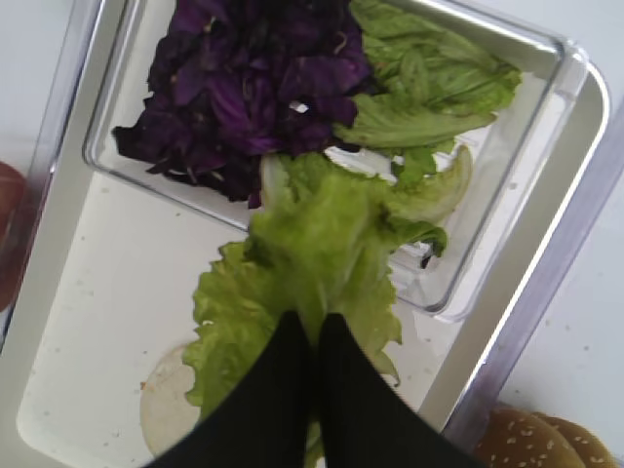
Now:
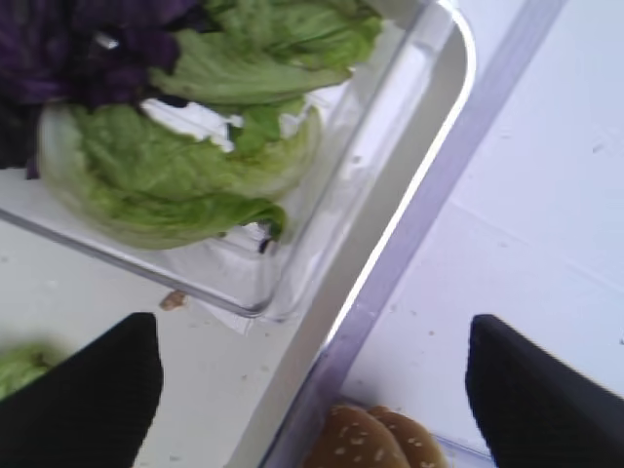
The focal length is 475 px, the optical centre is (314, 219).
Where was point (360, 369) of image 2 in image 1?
[517, 379]
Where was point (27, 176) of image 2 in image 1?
[246, 211]
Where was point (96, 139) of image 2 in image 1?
[297, 178]
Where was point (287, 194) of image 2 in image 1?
[444, 218]
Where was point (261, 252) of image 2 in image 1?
[423, 267]
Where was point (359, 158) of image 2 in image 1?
[515, 184]
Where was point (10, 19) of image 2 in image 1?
[240, 97]
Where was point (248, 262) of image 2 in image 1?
[412, 275]
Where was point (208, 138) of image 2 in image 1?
[377, 175]
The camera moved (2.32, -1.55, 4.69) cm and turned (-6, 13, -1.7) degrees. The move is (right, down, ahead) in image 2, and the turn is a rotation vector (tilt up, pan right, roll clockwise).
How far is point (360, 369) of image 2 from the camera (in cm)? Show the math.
Same point in image 1: (517, 379)
Lens distortion: small
Without the rotation = (517, 379) rotated by (6, -13, 1.7) degrees = (392, 321)
Shift in y = 321 − 369 = -48 px
Pixels from centre = 321 − 219 = 102 px
Depth = (focal length × move down − pixels from centre × move ahead) ÷ shift = (475 × (-1.55) − 102 × 4.69) ÷ (-48) = (-736.25 − 478.38) ÷ (-48) = -1214.63 ÷ (-48) = 25.3 cm
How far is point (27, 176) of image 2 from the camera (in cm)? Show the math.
Same point in image 1: (246, 211)
Lens distortion: small
Without the rotation = (246, 211) rotated by (6, -13, 1.7) degrees = (130, 155)
Shift in x = 130 − 27 = 103 px
Pixels from centre = 130 − 314 = -184 px
Depth = (focal length × move right − pixels from centre × move ahead) ÷ shift = (475 × 2.32 − (-184) × 4.69) ÷ 103 = (1102 − (-862.96)) ÷ 103 = 1964.96 ÷ 103 = 19.1 cm
